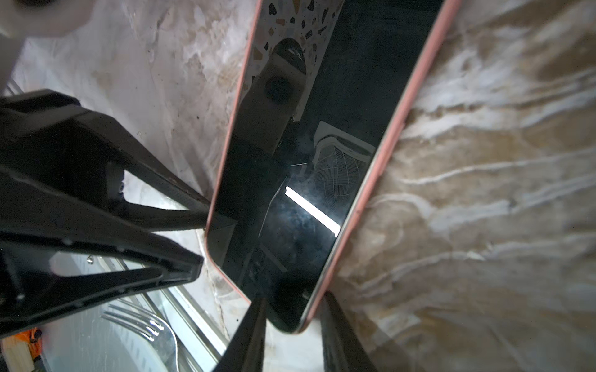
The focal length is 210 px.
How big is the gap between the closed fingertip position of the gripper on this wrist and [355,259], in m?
0.034

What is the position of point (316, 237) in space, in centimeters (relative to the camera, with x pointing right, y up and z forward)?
(0.9, -2.1, 8.8)

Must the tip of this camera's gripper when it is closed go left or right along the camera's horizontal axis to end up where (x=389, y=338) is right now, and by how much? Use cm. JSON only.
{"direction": "right", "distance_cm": 4.1}

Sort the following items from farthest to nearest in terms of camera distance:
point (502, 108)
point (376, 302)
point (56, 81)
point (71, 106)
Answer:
point (56, 81) > point (71, 106) > point (376, 302) > point (502, 108)

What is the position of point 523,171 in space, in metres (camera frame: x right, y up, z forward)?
(0.068, 0.004, 0.062)

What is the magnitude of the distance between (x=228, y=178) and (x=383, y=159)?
7.6 centimetres

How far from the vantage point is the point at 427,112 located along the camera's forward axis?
0.072 metres

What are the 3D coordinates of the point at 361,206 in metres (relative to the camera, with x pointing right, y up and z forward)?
(0.026, -0.008, 0.079)

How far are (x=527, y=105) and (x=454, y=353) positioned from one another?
0.081 metres

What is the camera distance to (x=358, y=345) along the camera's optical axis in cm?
6.5

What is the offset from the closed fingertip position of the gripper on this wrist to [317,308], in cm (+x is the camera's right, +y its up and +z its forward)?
(1.2, -0.6, 0.7)

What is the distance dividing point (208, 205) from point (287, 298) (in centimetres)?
6.9

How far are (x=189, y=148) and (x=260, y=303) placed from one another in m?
0.103

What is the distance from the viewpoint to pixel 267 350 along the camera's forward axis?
0.122 metres

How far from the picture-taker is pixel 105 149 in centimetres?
10.6

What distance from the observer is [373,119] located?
0.073m

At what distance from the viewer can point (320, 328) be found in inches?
4.04

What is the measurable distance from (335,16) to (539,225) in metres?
0.090

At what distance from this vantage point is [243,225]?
10.8 centimetres

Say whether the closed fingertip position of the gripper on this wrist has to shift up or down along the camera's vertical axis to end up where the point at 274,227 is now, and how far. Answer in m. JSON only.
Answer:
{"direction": "up", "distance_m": 0.031}

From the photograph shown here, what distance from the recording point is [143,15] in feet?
0.483

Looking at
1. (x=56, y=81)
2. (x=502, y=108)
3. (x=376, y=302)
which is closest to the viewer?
(x=502, y=108)

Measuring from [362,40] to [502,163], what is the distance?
0.058 meters

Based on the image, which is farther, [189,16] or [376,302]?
[189,16]

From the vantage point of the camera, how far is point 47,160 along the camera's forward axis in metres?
0.095

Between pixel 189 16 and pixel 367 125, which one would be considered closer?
pixel 367 125
